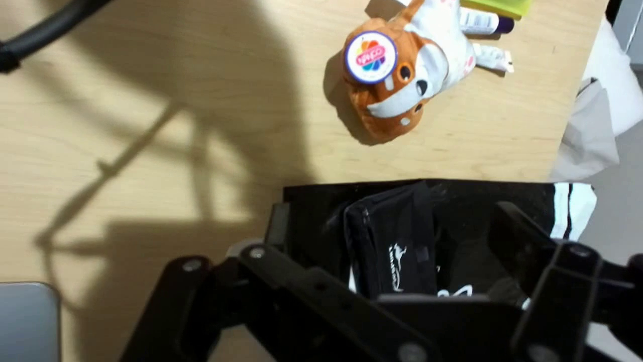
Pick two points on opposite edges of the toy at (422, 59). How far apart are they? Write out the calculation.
Real size ≈ 11.6 cm
Edge pixels: (348, 93), (468, 40)
Size in the image = √((468 - 348)² + (93 - 40)²) = 131 px
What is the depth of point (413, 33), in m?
0.294
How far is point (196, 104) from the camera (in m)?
0.301
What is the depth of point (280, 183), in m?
0.346
